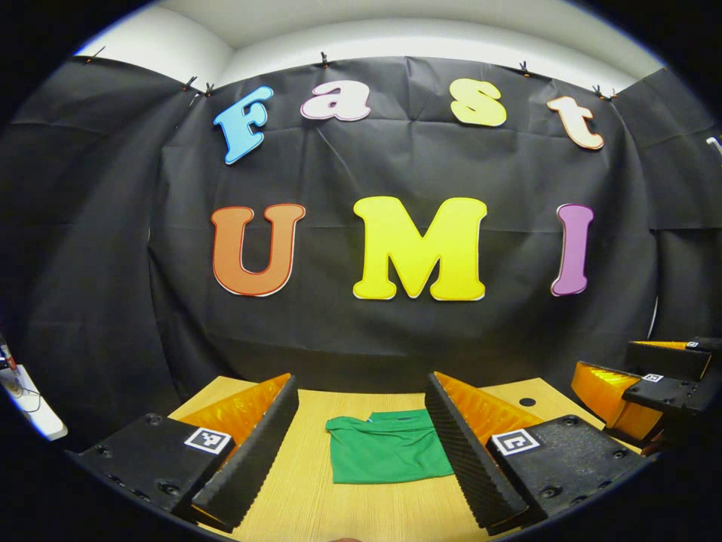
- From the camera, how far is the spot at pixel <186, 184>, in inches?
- It's 22.4 inches away.
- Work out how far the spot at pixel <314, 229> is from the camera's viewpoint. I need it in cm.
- It's roughly 56.1 centimetres from the lens.
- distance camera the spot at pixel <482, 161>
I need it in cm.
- 53.8 centimetres.
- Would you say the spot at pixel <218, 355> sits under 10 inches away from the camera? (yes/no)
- no
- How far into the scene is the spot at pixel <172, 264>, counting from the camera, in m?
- About 0.575 metres.
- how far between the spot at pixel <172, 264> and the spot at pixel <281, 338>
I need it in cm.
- I'd say 43.5 centimetres.
